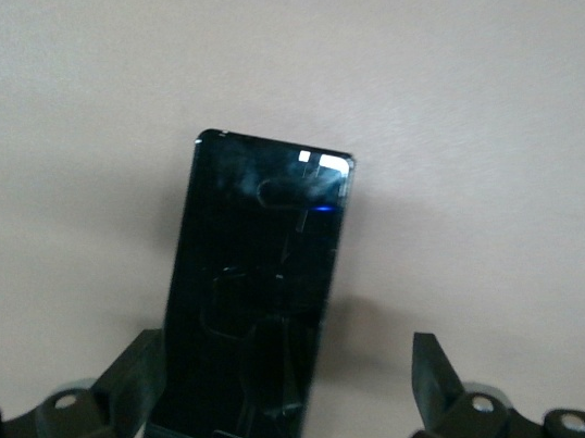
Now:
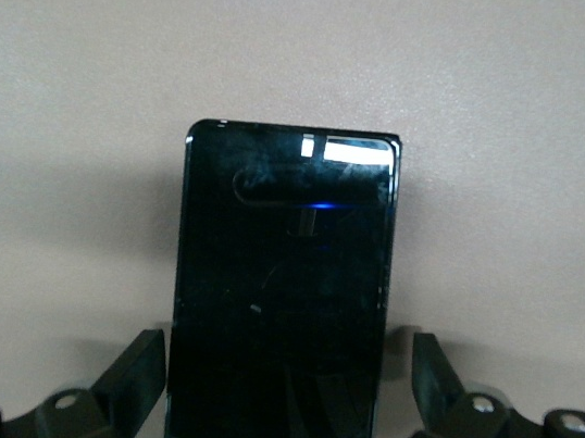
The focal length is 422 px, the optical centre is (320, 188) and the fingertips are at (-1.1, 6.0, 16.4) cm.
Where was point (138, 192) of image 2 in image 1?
[152, 185]
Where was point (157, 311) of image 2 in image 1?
[154, 288]
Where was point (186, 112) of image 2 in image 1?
[197, 121]
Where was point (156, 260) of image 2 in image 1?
[157, 246]
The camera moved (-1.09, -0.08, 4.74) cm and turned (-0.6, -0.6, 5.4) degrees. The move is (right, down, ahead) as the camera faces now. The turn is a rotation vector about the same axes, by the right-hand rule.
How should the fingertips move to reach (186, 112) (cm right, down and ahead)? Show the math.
In image 1: (197, 121)
Lens distortion: small
With the camera's turn undone = (197, 121) rotated by (0.6, 0.6, -5.4) degrees = (196, 128)
Disparity in y = 128 − 112 = 16 px
Pixels from centre = 128 − 188 = -60 px
Depth = (focal length × move down − pixels from centre × move ahead) / disparity = (422 × (-0.08) − (-60) × 4.74) / 16 = (-33.76 − (-284.4)) / 16 = 250.64 / 16 = 15.7 cm
Right of the camera = (x − centre x) × depth / focal length = (186 − 320) × 15.7 / 422 = -5.0 cm
Down from the camera = (y − centre y) × depth / focal length = (112 − 188) × 15.7 / 422 = -2.8 cm
From the fingertips = (right, down, depth) − fingertips = (-5.0, -2.8, 15.7) − (-1.1, 6.0, 16.4) = (-3.9, -8.8, -0.7) cm
If I closed now, would that point be between the fingertips? no
